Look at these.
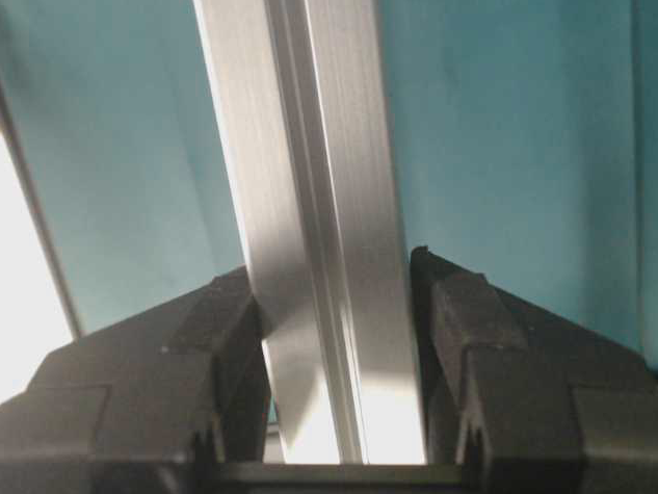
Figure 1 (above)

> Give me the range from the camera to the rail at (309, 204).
12.2 cm
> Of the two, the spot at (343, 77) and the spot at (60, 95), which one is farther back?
The spot at (60, 95)
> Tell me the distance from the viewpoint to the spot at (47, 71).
50.0 cm
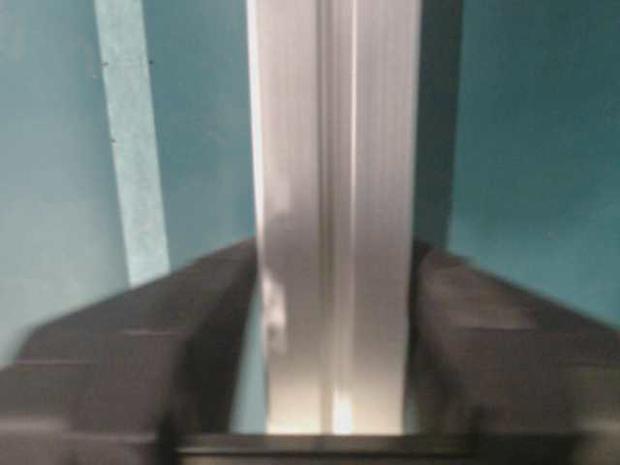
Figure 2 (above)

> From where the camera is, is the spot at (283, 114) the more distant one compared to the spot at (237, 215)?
No
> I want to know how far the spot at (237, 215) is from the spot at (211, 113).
2.9 cm
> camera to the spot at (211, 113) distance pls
16.6 cm
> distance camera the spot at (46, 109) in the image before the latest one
50.9 cm
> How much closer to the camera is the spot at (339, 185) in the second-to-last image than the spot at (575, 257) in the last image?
6.3 cm
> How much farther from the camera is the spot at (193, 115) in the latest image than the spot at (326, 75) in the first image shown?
5.2 cm
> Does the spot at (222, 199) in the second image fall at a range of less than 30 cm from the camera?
Yes
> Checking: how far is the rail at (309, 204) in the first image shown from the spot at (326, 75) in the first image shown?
2.3 cm
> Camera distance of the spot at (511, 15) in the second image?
15.9 cm
